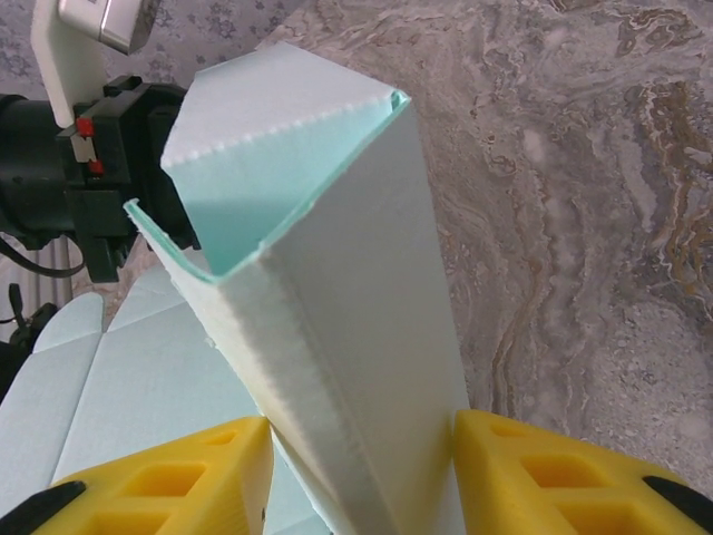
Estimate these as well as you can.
Q1. Tell me the sideways distance I'd have to cover to line up with the box at (334, 279).
A1. It comes to 0.4 cm left.

Q2. Quick one: depth of the box at (334, 279)?
A2. That's 5.4 cm.

